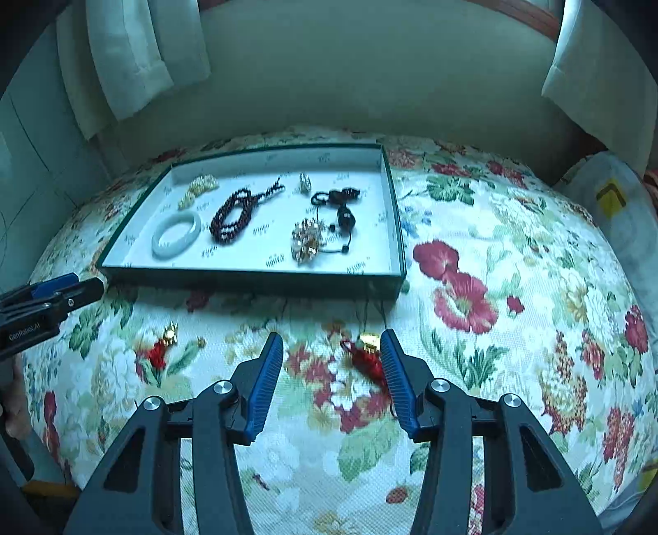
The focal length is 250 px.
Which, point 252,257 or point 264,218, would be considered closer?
point 252,257

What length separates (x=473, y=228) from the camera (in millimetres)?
244

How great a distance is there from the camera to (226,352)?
177 mm

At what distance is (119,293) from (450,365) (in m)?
0.341

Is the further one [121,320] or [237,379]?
[121,320]

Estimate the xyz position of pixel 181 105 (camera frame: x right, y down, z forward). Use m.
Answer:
(-0.365, -0.413, 0.427)

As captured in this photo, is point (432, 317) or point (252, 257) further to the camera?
point (252, 257)

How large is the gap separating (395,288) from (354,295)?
3.2 cm

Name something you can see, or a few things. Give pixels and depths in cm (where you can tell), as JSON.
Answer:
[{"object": "round floral table", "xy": [514, 288], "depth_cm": 19.7}, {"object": "small crystal clip", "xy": [304, 182], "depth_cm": 28.5}, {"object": "pearl strand", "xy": [199, 189]}, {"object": "pearl brooch", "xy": [306, 242], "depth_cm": 22.0}, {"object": "pale jade bangle", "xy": [175, 233]}, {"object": "green-rimmed white tray", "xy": [395, 230]}]

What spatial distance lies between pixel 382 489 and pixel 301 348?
11.7 cm

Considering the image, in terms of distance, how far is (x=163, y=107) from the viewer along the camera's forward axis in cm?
42.4

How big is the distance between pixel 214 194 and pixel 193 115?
355 millimetres

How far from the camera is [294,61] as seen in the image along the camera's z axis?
1.218 ft

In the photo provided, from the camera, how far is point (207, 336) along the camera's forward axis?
18.5 centimetres

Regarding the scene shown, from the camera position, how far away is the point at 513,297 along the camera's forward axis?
0.625ft

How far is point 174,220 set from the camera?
0.271 m

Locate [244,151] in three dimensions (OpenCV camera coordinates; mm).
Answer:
(-122, -174, 308)

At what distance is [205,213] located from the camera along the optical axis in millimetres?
279
